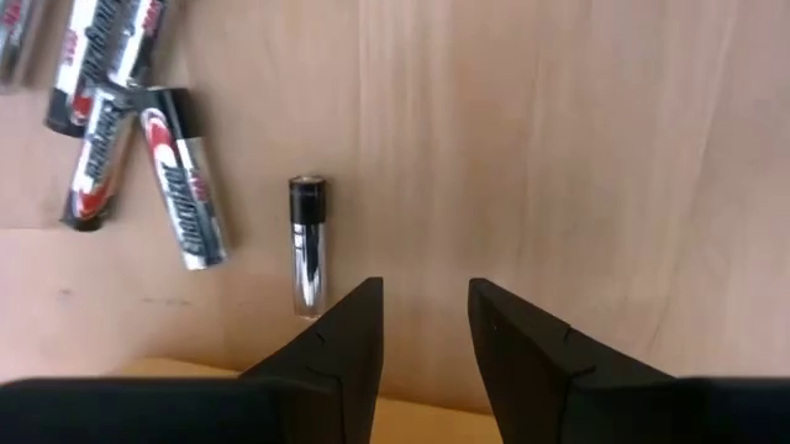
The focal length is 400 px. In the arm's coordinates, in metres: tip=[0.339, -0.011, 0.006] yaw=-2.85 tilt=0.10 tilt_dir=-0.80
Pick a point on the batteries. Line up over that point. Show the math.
Batteries: at (183, 185)
Going straight down, the gripper lands at: (433, 281)
Offset right in the image ~ -0.067 m
Offset up in the image ~ 0.031 m
Image right, in the arm's axes = (cos(yaw), sin(yaw)) = (cos(-2.85), sin(-2.85)) = (-0.958, -0.287)
Image up, in the arm's axes = (-sin(yaw), cos(yaw)) = (0.287, -0.958)
Move = offset right * image right + offset up * image up = -0.067 * (-0.958, -0.287) + 0.031 * (0.287, -0.958) = (0.073, -0.010) m
New position = tip + move = (0.339, -0.011) + (0.073, -0.010) = (0.412, -0.021) m
Length of the move = sqrt(0.073**2 + (-0.010)**2) = 0.074 m
Lined up before the move (within 0.02 m)? 0.074 >= 0.02, so no
